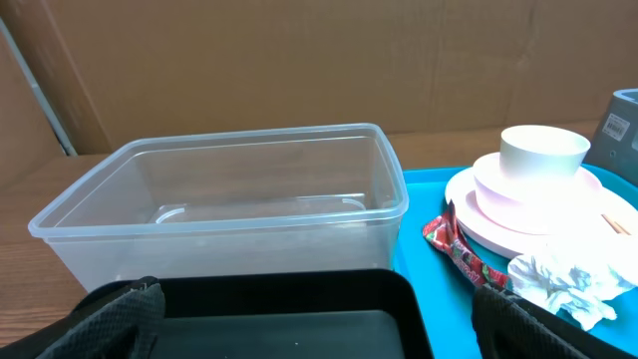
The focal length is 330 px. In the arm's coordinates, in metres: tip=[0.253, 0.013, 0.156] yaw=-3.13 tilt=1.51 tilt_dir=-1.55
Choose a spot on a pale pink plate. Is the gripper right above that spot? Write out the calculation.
Pale pink plate: at (485, 230)
Going straight down, the gripper lands: below the picture
Offset right in the picture ≈ 0.156 m
Offset up in the picture ≈ 0.188 m
Picture right, in the arm's axes = (cos(yaw), sin(yaw)) = (cos(-3.13), sin(-3.13)) = (-1.000, -0.012)
Picture up, in the arm's axes = (-sin(yaw), cos(yaw)) = (0.012, -1.000)
Move = offset right · picture right + offset up · picture up = 0.156 · (-1.000, -0.012) + 0.188 · (0.012, -1.000) = (-0.154, -0.190) m
Goal = tip + move = (0.253, 0.013) + (-0.154, -0.190) = (0.099, -0.177) m
Length of the move = √((-0.154)² + (-0.190)²) = 0.245 m
Lined up (within 0.02 m)? 0.245 ≥ 0.02, so no
